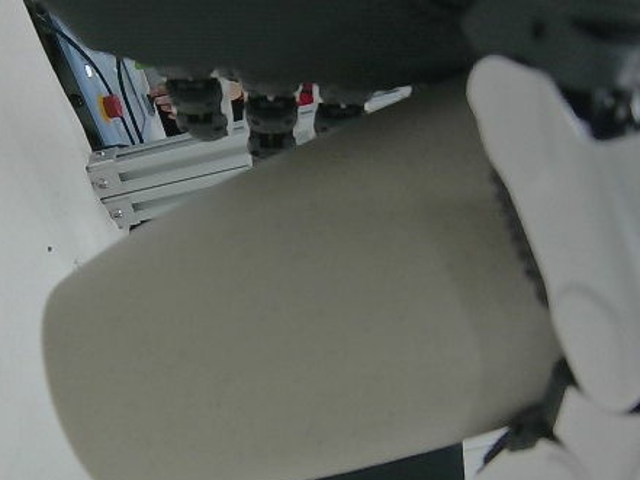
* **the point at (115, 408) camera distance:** 12 cm.
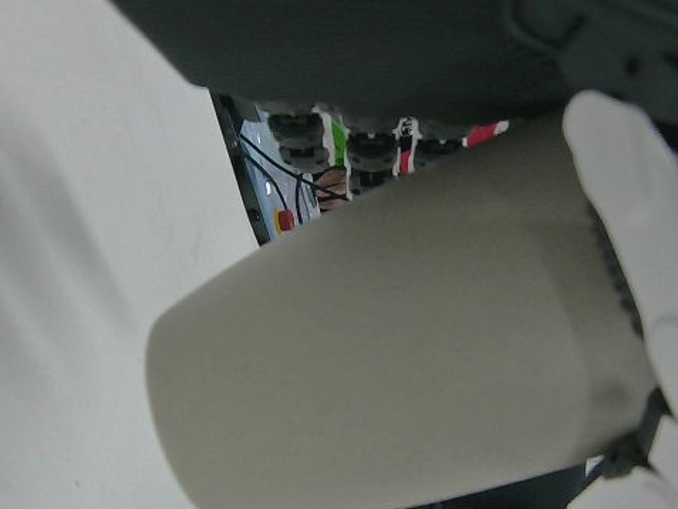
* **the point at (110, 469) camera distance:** 31 cm.
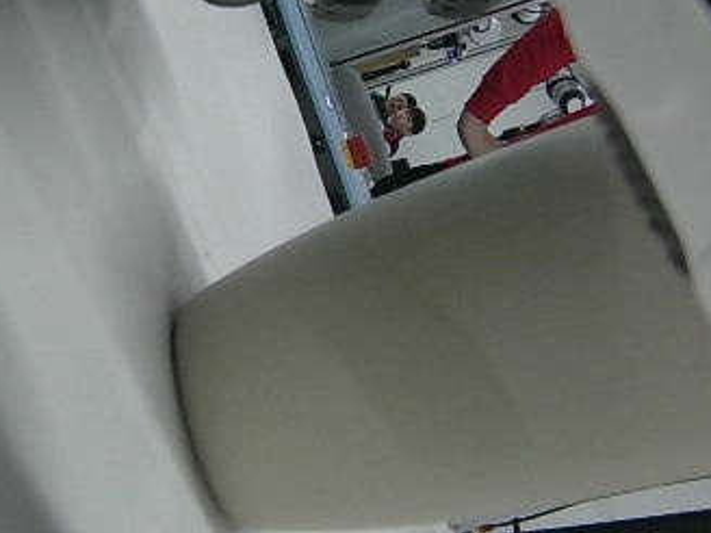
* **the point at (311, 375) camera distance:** 20 cm.
